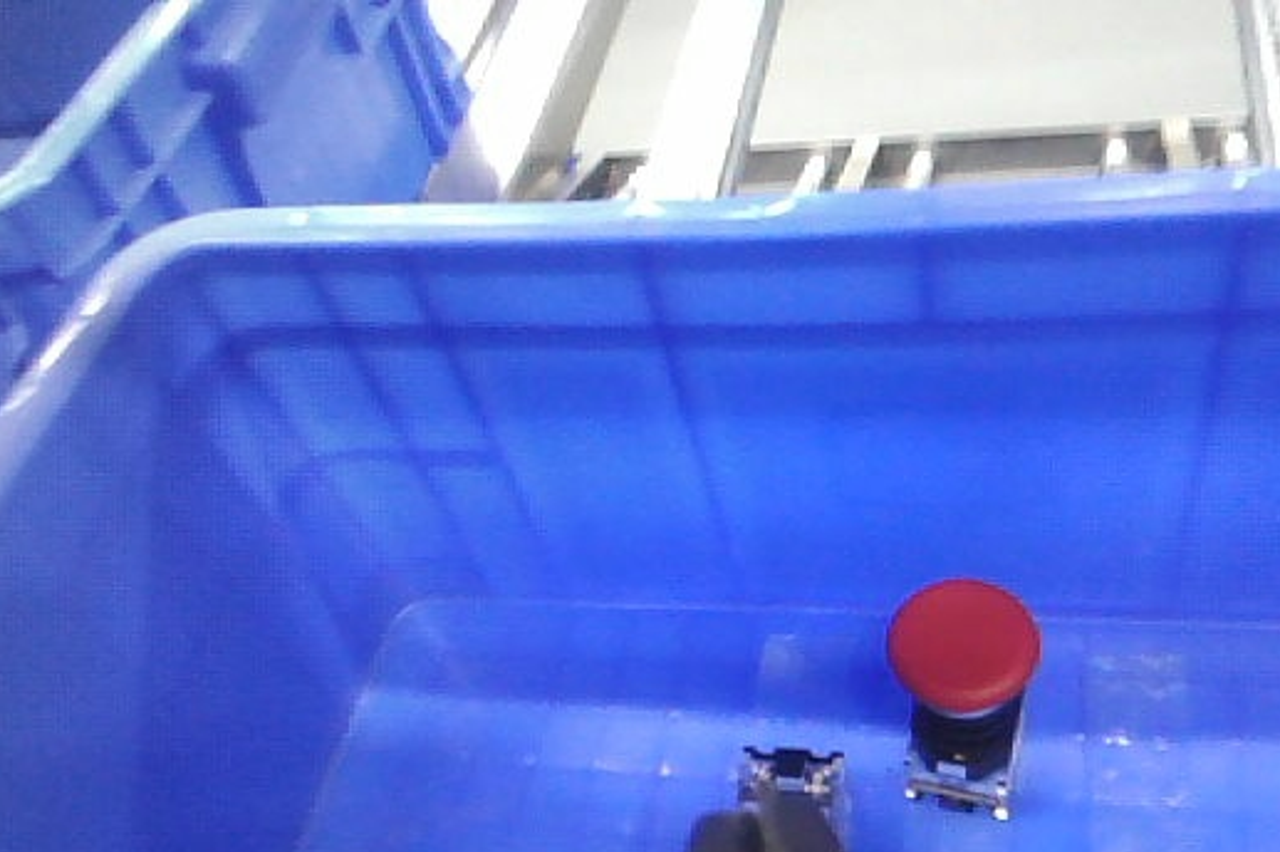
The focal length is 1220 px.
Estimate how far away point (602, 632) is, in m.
0.418
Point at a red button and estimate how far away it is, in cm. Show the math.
Position in the image: (961, 637)
Edge pixels: (887, 647), (1038, 647)
Size in the image = 1038 − 887 = 151 px
Real size ≈ 3.7 cm
Distance = focal length × real size ÷ size in the image = 1220 × 3.7 ÷ 151 = 29.9 cm
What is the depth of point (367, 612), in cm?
42.0
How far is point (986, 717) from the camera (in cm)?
31.5
